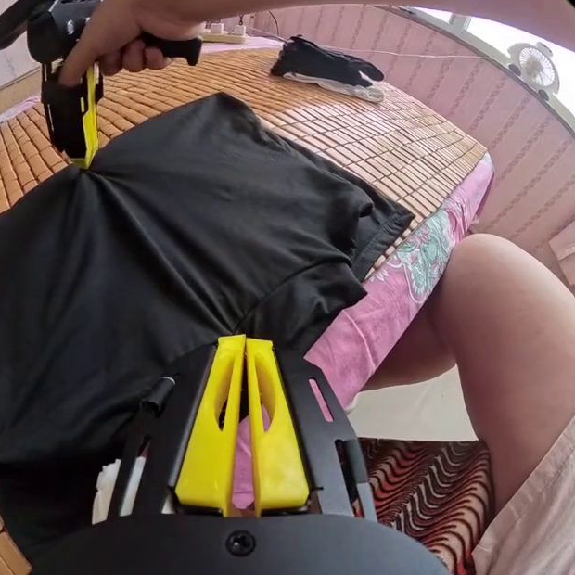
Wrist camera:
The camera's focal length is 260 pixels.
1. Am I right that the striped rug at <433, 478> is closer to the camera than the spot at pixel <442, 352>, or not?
yes
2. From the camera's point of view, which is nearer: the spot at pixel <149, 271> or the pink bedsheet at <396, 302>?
The spot at pixel <149, 271> is closest.
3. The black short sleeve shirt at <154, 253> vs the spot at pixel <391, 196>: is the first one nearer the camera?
yes
